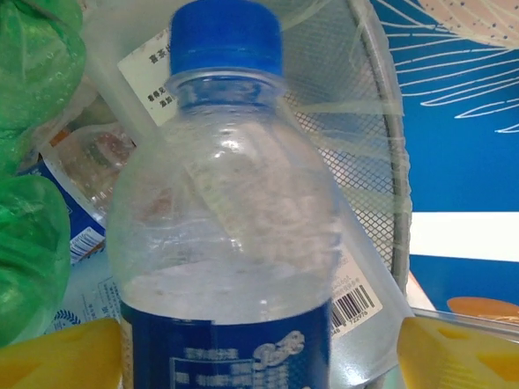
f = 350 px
To put the black barcode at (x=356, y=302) dead centre, is aiming the camera a bit more to the left the correct fix?
Answer:
no
To close the gap between the black barcode and the bottle at (x=223, y=234) by moving only the black barcode, which way should the arm slide it in the image, right or left?
Answer:
left
At a constant speed, which of the bottle at (x=223, y=234) or the black barcode would the camera reach sooner if heading straight for it?
Answer:
the bottle
Which of the black barcode or the bottle at (x=223, y=234) would a wiper moving upward from the image's bottom border reach sooner?
Answer:
the black barcode
